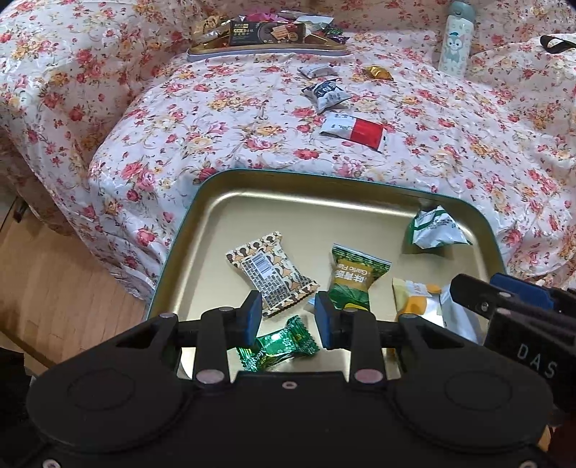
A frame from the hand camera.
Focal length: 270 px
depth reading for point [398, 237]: 26.3 centimetres
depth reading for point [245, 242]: 26.1 centimetres
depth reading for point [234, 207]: 28.1 centimetres
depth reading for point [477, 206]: 25.9 centimetres
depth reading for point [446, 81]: 41.1 centimetres
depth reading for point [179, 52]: 44.9 centimetres
